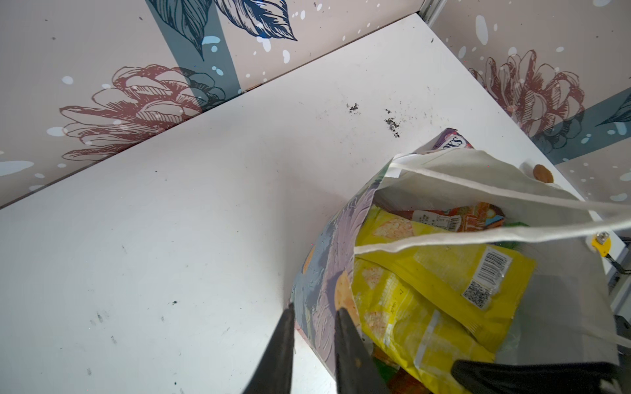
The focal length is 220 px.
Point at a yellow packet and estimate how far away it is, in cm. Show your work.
Location: (419, 335)
Edges: (387, 354), (430, 302)
Span in the image = sqrt((430 - 387)^2 + (354 - 302)^2) = 67 px
True span ≈ 5.0 cm
Depth = focal length * true span / span in the image = 220 * 5.0 / 67 = 16.4 cm
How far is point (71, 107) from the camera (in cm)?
30.8
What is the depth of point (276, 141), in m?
0.432
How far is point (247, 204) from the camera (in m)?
0.389
